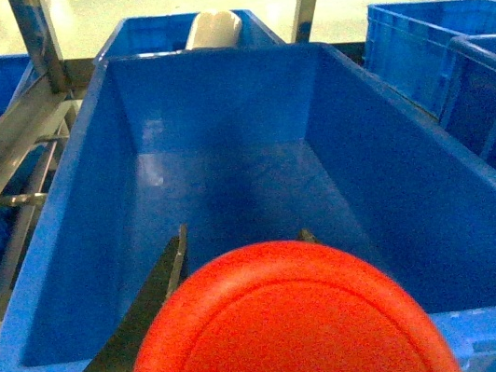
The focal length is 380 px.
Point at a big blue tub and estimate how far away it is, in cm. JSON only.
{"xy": [248, 146], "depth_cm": 65.4}
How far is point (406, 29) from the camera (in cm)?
81.9
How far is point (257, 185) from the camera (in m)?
0.573
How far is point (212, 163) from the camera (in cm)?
62.1
